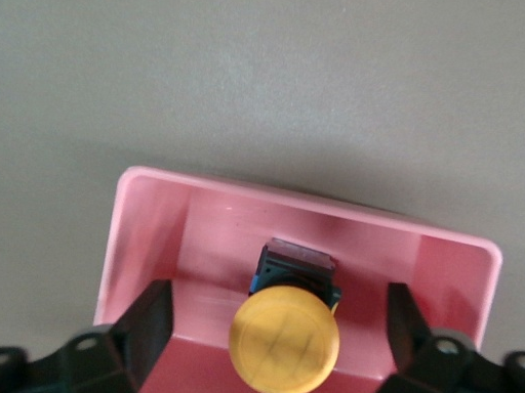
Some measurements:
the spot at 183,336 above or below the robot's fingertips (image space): below
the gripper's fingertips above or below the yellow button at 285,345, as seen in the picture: above
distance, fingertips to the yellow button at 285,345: 1.1 inches
